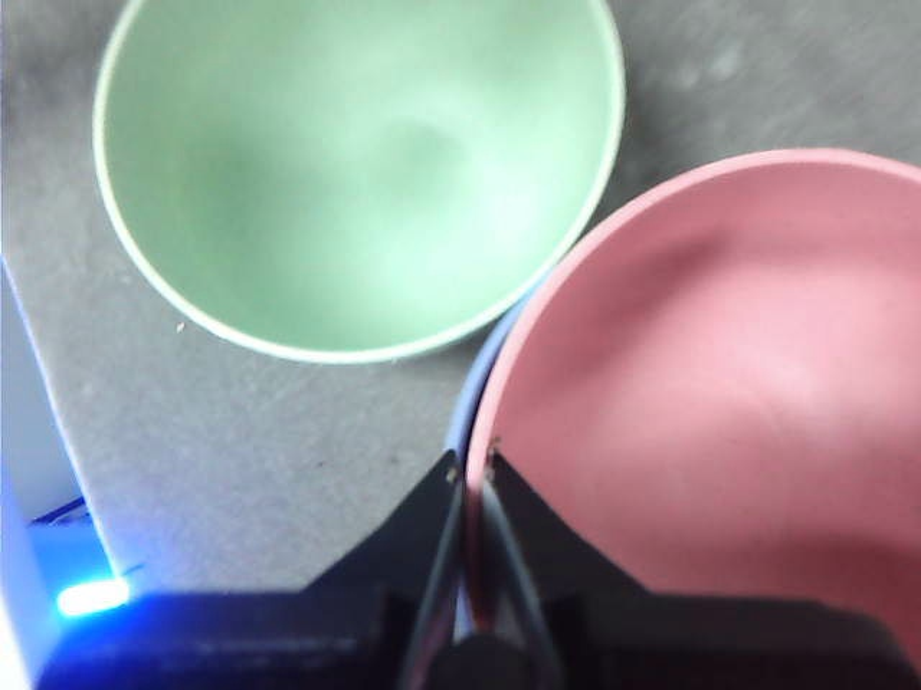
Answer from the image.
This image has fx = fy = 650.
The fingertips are 3.9 inches off the table.
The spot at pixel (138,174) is 2.4 inches above the table.
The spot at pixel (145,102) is 2.3 inches above the table.
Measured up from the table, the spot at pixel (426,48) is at 0.7 inches.
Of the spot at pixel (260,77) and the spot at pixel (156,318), the spot at pixel (156,318) is lower.
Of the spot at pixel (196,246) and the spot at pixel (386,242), the spot at pixel (386,242) is lower.
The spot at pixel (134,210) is 2.6 inches above the table.
